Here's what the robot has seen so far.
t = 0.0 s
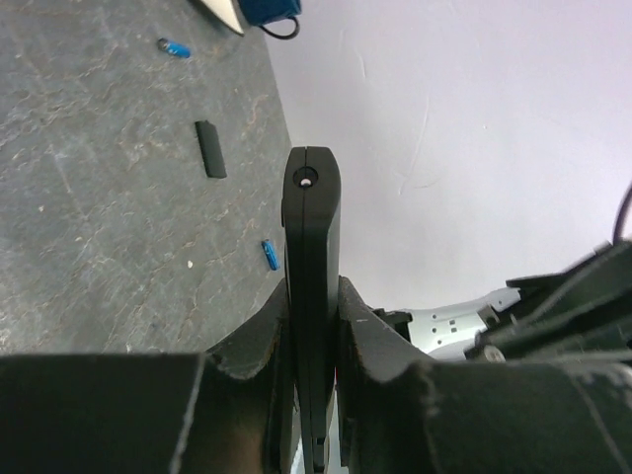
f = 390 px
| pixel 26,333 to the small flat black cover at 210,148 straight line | 256 millimetres |
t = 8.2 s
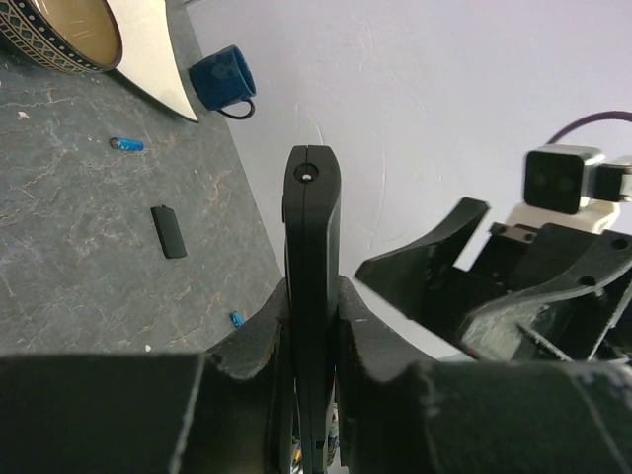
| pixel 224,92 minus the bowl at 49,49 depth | 394 millimetres |
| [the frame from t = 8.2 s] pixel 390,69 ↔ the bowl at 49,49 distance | 632 millimetres |
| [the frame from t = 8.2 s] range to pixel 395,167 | 783 millimetres |
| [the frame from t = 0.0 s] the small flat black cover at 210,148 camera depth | 395 millimetres |
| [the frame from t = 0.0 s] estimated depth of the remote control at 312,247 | 84 millimetres |
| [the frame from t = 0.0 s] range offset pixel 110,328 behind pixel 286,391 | 127 millimetres |
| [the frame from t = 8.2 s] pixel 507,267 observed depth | 269 millimetres |
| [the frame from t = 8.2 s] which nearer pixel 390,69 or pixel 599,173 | Pixel 599,173 |
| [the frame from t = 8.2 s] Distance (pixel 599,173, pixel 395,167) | 550 millimetres |
